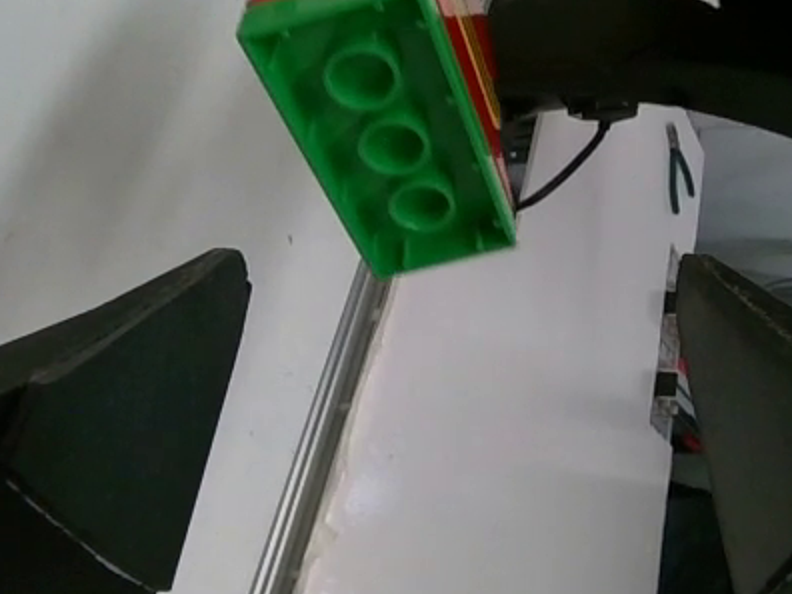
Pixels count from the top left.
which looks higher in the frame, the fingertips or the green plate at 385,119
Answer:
The green plate at 385,119
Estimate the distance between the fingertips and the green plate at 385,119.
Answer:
About 3.1 cm
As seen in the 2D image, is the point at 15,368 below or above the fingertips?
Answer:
Below
